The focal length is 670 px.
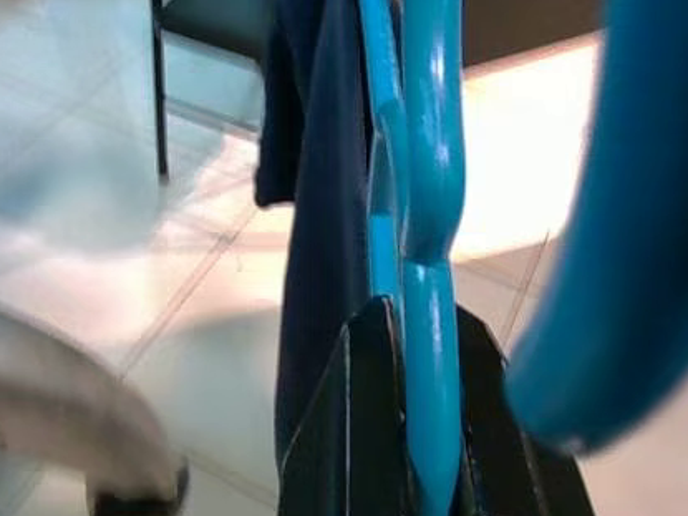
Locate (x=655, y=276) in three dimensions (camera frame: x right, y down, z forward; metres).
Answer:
(0.027, 0.002, 0.058)

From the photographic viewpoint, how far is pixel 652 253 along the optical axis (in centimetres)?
5.8

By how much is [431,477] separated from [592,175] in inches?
1.32

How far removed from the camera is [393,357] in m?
0.080

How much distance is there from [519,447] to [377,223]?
49 mm

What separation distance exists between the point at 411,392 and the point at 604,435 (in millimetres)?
20

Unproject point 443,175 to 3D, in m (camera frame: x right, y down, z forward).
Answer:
(0.010, -0.009, 0.070)

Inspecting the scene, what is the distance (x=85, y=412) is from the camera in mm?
544

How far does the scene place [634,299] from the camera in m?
0.060

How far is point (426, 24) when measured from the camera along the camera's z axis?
7.4 cm

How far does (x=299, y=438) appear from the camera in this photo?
0.254 feet

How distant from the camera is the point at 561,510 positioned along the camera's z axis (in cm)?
6.9

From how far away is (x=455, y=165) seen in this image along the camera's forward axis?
0.071 m
